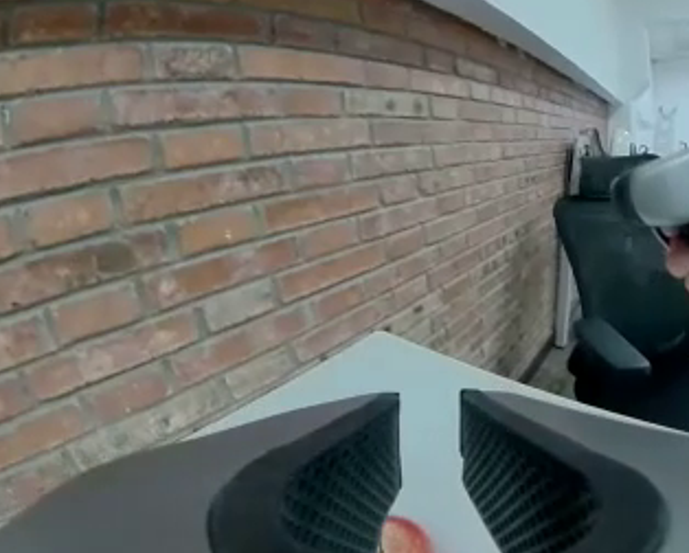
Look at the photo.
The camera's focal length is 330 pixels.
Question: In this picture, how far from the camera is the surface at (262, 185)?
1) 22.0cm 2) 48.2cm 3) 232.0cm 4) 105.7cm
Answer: 2)

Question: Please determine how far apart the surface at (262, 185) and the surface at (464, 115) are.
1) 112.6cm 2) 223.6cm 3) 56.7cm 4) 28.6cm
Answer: 3)

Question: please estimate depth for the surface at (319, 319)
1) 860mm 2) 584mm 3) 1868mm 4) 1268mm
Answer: 2)

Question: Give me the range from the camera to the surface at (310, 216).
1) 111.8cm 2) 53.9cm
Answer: 2)

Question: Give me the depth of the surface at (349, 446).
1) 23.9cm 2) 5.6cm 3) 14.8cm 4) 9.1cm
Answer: 4)

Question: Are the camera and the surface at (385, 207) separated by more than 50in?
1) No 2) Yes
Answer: 1)

